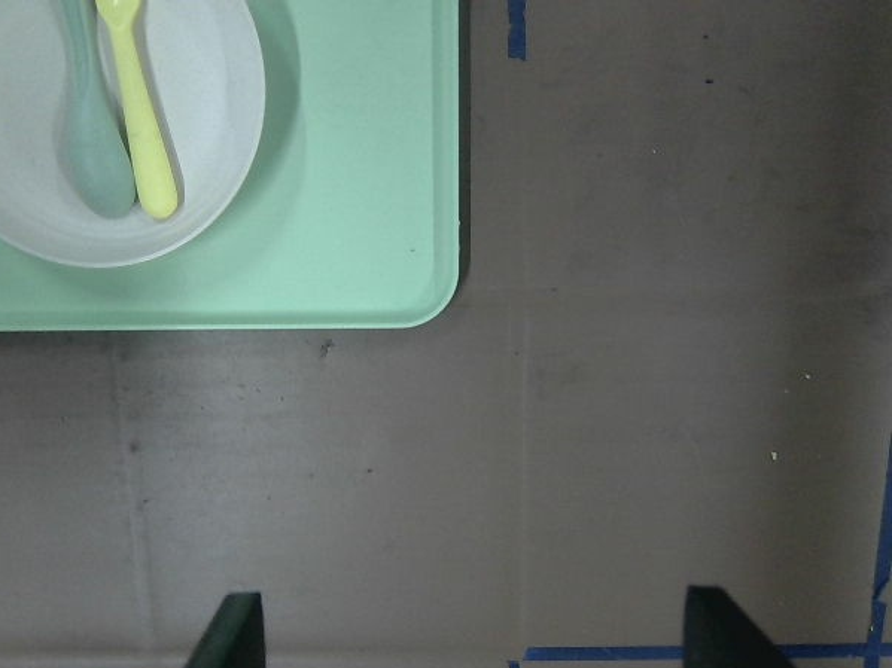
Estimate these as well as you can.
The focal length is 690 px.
left or right to line up w/ the plate at [3, 60]? Reply in plain English.
The plate at [3, 60] is positioned to the gripper's left.
Forward distance along the tool axis, fingertips to the plate at [3, 60]? (Unit: meters) No need to be exact. Reply in plain English.
Along the gripper's pointing direction, the plate at [3, 60] lies ahead of the fingertips by 0.25 m.
Homework: in the wrist camera image, how far above or below the gripper axis is the plate at [3, 60]? (Unit: meters) No need to be exact. Reply in plain English.
On the wrist cam picture, the plate at [3, 60] is away from where the fingers aim, vertically, by 0.20 m up.
